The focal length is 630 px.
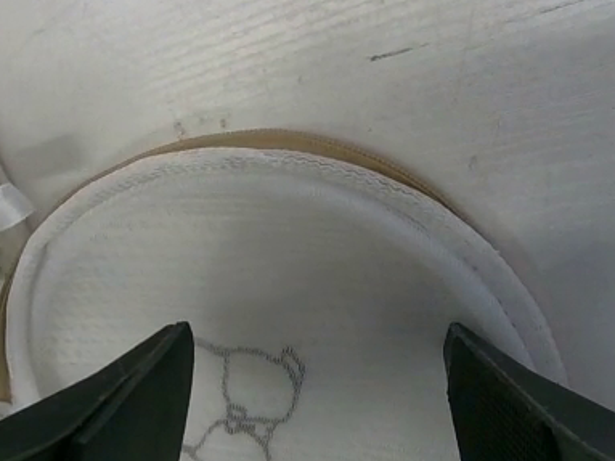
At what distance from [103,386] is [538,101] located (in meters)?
0.097

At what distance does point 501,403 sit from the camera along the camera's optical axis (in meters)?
0.102

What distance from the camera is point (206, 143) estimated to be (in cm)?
16.5

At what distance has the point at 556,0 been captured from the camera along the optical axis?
118 mm

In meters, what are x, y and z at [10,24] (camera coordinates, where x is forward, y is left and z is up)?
(0.189, 0.088, 0.061)

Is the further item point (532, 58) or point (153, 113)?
point (153, 113)

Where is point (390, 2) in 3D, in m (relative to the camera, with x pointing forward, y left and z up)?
(0.133, -0.018, 0.048)

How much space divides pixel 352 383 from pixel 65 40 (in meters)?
0.124

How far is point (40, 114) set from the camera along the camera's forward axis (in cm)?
19.4

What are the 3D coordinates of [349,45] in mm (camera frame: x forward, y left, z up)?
(141, -9, 41)

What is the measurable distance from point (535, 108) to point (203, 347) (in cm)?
11.1

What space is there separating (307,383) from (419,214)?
5.9cm

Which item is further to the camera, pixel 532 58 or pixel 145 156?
pixel 145 156

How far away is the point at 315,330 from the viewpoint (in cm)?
16.3

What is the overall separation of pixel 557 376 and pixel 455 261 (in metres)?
0.034

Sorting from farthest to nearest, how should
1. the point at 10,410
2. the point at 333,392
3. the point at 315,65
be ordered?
the point at 10,410
the point at 333,392
the point at 315,65

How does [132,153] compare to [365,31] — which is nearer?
[365,31]

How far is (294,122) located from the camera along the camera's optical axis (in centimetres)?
15.3

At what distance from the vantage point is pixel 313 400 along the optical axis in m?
0.170

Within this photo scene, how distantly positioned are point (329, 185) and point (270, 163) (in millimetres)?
16

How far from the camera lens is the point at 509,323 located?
0.137 meters

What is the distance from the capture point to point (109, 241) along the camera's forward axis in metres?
0.179

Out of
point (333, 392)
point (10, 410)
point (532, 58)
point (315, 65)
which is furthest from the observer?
point (10, 410)
